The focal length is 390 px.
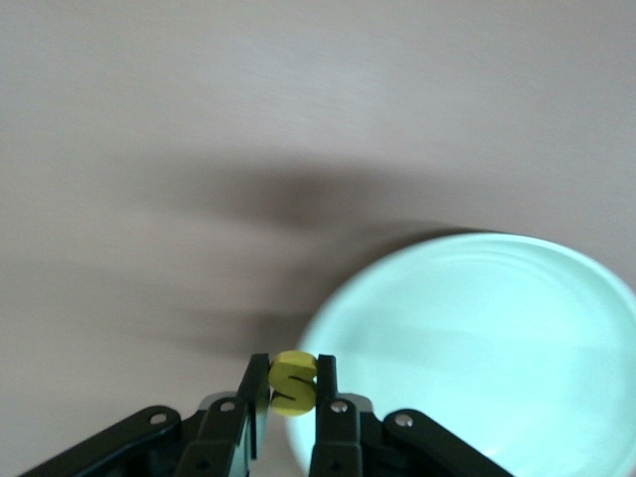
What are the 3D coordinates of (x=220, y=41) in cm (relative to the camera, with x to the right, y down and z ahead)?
(-5.0, -9.9, 19.0)

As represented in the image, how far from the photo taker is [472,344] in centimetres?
22.2

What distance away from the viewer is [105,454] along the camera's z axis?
9.3cm

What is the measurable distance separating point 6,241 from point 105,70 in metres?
0.114

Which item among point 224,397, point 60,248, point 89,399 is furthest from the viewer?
point 89,399

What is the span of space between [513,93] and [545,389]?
0.171 m

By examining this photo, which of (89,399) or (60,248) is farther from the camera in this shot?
(89,399)

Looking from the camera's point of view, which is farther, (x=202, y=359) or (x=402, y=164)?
(x=202, y=359)

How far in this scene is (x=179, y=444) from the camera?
0.106 metres

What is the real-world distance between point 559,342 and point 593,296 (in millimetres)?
34

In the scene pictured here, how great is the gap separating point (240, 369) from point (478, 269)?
15.0cm

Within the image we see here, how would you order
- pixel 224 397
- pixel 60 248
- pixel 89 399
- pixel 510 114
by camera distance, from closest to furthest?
1. pixel 224 397
2. pixel 510 114
3. pixel 60 248
4. pixel 89 399

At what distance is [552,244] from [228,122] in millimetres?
177

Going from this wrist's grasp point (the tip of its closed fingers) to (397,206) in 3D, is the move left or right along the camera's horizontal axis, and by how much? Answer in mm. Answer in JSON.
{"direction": "right", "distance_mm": 52}

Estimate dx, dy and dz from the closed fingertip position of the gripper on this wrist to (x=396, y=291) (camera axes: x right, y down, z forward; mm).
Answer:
(52, -31, 49)

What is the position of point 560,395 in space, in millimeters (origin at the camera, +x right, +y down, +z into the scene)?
(144, 93, 227)

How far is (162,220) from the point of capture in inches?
8.36

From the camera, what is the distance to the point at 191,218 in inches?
8.34

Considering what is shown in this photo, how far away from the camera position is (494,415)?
0.763 ft

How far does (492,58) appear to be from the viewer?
190 mm

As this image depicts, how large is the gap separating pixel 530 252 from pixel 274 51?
16.7 centimetres

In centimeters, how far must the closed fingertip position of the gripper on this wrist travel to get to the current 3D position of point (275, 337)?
6.6

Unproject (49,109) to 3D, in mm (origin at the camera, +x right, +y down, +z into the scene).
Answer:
(-142, -68, 199)

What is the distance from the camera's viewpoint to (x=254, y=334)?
0.228 m

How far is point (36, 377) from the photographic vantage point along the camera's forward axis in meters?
0.238

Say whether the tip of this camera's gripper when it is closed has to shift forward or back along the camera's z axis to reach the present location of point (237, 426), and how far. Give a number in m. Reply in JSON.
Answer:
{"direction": "back", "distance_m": 0.057}
